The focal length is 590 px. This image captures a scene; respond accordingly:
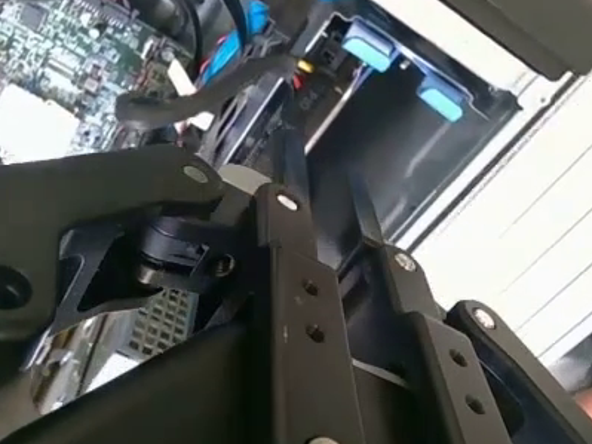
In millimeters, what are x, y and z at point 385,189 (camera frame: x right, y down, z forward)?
(39, -14, 258)

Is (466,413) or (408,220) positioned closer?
(466,413)

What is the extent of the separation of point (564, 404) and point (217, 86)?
0.12m

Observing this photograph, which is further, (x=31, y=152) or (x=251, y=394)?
(x=31, y=152)

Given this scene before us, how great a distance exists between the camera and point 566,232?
0.42 metres

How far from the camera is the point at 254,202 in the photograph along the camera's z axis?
118 mm

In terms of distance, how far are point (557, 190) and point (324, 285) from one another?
0.35 meters

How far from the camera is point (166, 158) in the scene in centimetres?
11.0

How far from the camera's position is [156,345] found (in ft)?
0.90

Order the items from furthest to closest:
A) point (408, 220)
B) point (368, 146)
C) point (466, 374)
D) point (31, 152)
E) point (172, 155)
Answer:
point (31, 152)
point (368, 146)
point (408, 220)
point (172, 155)
point (466, 374)

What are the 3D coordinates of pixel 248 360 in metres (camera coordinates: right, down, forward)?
(-0.007, 0.020, 0.084)

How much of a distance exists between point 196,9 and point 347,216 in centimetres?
22.5

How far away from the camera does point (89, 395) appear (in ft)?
0.23

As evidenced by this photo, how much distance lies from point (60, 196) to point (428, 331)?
0.06m

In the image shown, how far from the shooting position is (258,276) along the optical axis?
0.10 m

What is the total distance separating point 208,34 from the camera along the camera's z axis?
12.91 inches

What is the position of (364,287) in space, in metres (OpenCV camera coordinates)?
(0.014, 0.014, 0.123)

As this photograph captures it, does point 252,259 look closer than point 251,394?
No

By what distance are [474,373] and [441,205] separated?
5.05 inches

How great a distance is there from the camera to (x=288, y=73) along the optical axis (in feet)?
0.64

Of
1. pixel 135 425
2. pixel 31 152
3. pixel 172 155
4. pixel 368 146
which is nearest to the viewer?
pixel 135 425

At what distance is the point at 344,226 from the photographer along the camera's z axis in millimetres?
140
